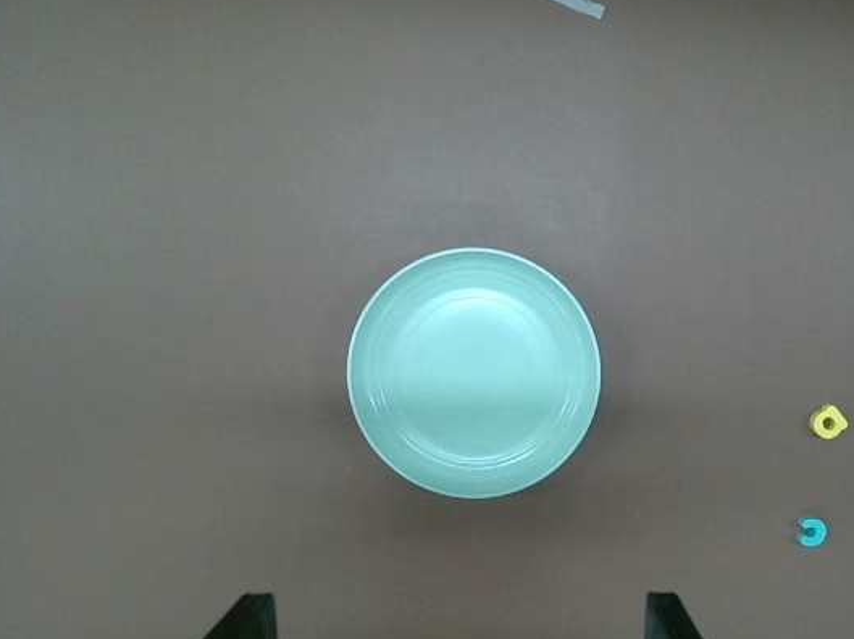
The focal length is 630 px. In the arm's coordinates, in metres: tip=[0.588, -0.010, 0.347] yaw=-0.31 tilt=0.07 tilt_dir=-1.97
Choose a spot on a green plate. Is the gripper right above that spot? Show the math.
Green plate: at (473, 362)
Where the gripper would land: (492, 379)
Offset right in the picture ≈ -0.014 m
Offset up in the picture ≈ 0.014 m
Picture right, in the arm's axes = (cos(yaw), sin(yaw)) = (cos(-0.31), sin(-0.31)) = (0.952, -0.305)
Picture up, in the arm's axes = (-sin(yaw), cos(yaw)) = (0.305, 0.952)
Move = offset right · picture right + offset up · picture up = -0.014 · (0.952, -0.305) + 0.014 · (0.305, 0.952) = (-0.009, 0.018) m
Target = tip + move = (0.588, -0.010) + (-0.009, 0.018) = (0.579, 0.008) m
Distance to move = √((-0.009)² + 0.018²) = 0.02012 m
Lined up (within 0.02 m)? 0.02012 ≥ 0.02, so no
